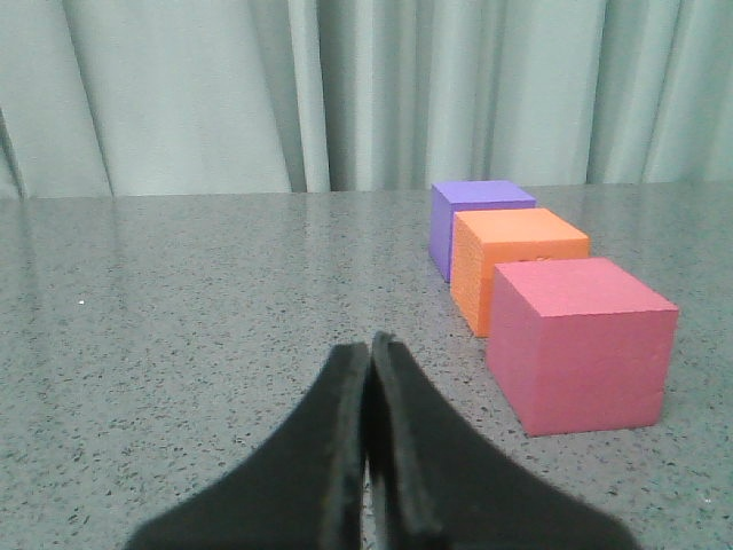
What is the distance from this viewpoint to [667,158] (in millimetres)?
677

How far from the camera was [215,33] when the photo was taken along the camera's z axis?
0.58m

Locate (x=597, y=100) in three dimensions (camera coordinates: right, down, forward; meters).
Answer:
(0.269, -0.174, 0.661)

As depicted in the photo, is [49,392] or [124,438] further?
[49,392]

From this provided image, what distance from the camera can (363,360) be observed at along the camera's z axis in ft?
0.36

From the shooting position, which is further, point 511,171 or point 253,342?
point 511,171

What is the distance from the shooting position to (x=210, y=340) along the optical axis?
1.075ft

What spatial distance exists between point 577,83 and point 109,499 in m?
0.60

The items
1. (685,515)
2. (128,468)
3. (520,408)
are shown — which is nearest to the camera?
(685,515)

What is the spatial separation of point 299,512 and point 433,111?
0.62m

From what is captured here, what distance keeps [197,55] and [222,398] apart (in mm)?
431

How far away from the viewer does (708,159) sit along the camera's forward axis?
702 millimetres

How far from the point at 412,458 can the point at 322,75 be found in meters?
0.60

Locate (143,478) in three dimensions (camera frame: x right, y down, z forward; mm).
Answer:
(-89, 91, 226)

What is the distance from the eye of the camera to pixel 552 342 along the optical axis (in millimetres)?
232

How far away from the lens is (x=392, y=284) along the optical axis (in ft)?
1.31

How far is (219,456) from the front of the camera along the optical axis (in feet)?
0.78

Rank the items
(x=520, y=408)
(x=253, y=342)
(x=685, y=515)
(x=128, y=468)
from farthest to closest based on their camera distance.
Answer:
(x=253, y=342) → (x=520, y=408) → (x=128, y=468) → (x=685, y=515)

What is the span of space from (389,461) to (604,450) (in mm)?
191

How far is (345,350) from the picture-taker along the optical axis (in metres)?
0.11

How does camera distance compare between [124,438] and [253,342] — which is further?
[253,342]

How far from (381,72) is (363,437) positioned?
570 mm

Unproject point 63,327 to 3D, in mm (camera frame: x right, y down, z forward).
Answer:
(-186, 47, 346)
